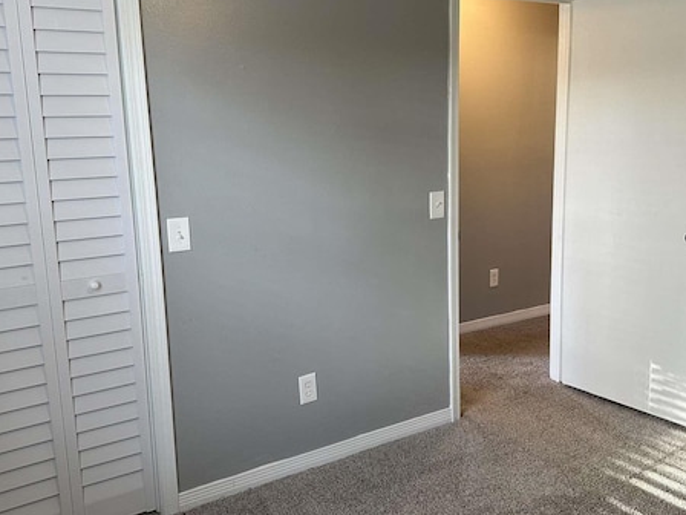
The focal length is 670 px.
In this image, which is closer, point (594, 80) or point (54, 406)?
point (54, 406)

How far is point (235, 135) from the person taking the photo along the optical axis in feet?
7.88

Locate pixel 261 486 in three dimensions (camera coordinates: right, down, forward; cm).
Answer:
(-32, 90, 268)

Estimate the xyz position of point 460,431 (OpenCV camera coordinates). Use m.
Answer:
(0.54, 0.79, 3.08)

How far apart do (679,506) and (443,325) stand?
3.81ft

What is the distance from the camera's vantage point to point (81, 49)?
2.14 meters

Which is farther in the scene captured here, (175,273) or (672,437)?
(672,437)

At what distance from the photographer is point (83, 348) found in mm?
2299

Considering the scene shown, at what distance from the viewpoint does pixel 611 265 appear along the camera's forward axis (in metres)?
3.17

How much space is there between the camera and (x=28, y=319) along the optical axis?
219 centimetres

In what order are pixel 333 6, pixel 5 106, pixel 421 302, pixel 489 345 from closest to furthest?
pixel 5 106, pixel 333 6, pixel 421 302, pixel 489 345

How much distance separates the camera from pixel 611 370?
3.26 m

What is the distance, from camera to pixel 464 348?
415 cm

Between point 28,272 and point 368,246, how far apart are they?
126 cm

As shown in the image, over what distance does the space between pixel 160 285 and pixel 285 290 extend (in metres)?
0.48

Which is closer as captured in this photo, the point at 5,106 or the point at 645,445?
the point at 5,106

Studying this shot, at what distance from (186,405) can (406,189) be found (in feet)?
4.02

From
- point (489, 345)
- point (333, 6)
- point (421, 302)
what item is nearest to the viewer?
point (333, 6)

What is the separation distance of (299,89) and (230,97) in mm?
271

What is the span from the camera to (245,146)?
2428 mm

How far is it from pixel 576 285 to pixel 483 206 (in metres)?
1.18

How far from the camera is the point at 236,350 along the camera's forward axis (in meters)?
2.56

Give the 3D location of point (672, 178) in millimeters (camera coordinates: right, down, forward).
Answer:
(1416, -338, 2842)
